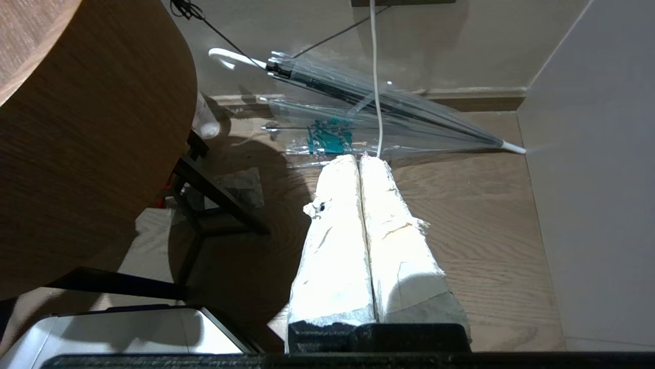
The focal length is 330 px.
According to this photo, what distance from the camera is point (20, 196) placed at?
218mm

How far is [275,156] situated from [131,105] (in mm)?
558

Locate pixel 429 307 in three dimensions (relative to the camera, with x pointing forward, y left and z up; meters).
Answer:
(0.071, -0.021, -0.026)

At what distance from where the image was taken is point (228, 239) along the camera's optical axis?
75.0 cm

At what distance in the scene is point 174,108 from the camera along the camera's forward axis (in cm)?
31.6

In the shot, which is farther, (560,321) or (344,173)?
(560,321)

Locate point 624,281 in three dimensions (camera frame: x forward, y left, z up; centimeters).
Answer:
(47.7, -42.7, -13.6)

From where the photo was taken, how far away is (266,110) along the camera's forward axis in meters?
0.854

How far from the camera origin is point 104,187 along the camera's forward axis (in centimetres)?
26.9

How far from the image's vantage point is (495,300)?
2.167 ft

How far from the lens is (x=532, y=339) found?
632 millimetres

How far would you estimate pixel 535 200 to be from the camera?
2.373 ft

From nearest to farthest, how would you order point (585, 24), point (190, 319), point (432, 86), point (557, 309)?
point (190, 319)
point (585, 24)
point (557, 309)
point (432, 86)

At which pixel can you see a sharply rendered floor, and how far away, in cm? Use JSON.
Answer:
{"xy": [486, 216], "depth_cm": 72.5}

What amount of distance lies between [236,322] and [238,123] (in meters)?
0.490

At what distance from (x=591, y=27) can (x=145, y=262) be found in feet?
3.237

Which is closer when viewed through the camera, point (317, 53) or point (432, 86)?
point (317, 53)

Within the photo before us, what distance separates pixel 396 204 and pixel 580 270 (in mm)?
653
